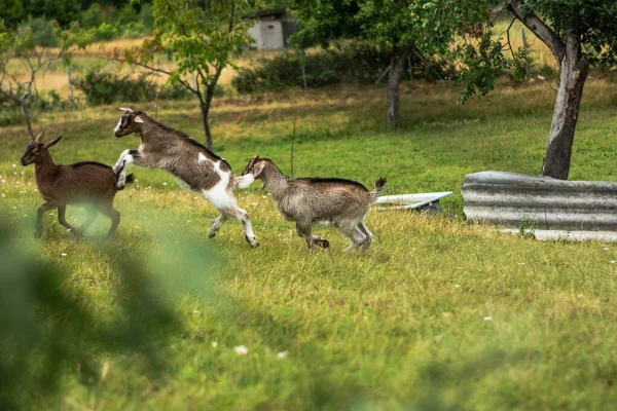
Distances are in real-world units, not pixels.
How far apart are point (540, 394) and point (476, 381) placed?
8.52 feet

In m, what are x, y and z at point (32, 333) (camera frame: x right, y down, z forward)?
(-0.39, 0.18, 1.17)

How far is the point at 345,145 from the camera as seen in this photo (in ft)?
98.8

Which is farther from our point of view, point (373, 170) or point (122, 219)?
point (373, 170)

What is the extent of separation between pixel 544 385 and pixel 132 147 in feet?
95.1

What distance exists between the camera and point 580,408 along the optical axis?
145 inches

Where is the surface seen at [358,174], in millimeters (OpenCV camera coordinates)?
(1471, -925, 24188)

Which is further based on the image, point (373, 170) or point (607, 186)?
point (373, 170)

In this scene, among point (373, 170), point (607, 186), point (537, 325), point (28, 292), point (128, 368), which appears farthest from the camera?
point (373, 170)

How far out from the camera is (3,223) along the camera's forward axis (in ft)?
3.92

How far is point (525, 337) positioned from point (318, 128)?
95.7ft

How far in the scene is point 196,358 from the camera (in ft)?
14.3

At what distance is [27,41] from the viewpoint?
27.8m

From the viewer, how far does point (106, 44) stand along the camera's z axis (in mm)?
59031

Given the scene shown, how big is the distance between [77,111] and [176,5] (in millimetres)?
21825

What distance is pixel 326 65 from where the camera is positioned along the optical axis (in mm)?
40812

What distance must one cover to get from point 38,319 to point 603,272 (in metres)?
7.40

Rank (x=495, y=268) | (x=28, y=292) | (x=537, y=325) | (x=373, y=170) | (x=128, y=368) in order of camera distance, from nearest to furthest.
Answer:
(x=28, y=292), (x=128, y=368), (x=537, y=325), (x=495, y=268), (x=373, y=170)

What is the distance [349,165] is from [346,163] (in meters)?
0.56

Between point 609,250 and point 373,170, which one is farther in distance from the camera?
point 373,170

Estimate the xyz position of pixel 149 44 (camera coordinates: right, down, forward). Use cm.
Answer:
(-423, -428, 2183)

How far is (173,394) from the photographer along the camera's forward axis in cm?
361

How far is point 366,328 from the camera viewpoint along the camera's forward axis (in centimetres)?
523
